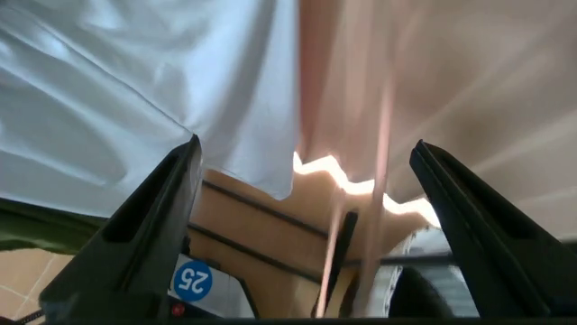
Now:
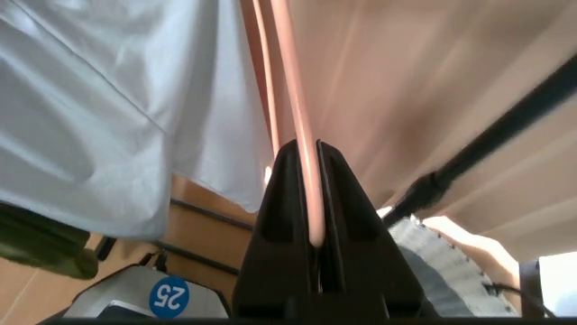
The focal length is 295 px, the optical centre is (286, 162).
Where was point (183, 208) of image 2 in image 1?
[209, 188]
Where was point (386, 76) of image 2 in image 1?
[447, 79]
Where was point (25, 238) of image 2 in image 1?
[62, 233]
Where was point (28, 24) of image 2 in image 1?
[58, 49]
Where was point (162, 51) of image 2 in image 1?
[205, 66]
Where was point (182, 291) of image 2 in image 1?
[205, 276]
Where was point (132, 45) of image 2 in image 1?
[172, 60]
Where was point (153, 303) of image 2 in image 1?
[178, 286]
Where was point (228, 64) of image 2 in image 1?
[277, 76]
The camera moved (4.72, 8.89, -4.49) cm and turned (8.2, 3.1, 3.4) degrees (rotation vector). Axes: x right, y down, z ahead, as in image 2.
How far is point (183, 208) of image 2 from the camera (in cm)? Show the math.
In image 1: (209, 188)
Lens distortion: small
Corrected for the turn = (209, 188) rotated by (-8.2, -3.1, -3.4) degrees = (193, 237)
Parallax in y = 237 - 208 = 29 px
Pixels from centre = 237 - 162 = 75 px
Depth = (focal length * move down - pixels from centre * move ahead) / parallax = (295 * 8.89 - 75 * (-4.49)) / 29 = (2622.55 - (-336.75)) / 29 = 2959.3 / 29 = 102.0 cm
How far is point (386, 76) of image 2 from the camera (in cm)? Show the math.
In image 1: (447, 79)
Lens distortion: small
Corrected for the turn = (447, 79) rotated by (-8.2, -3.1, -3.4) degrees = (419, 116)
Parallax in y = 116 - 76 = 40 px
Pixels from centre = 116 - 162 = -46 px
Depth = (focal length * move down - pixels from centre * move ahead) / parallax = (295 * 8.89 - (-46) * (-4.49)) / 40 = (2622.55 - 206.54) / 40 = 2416.01 / 40 = 60.4 cm
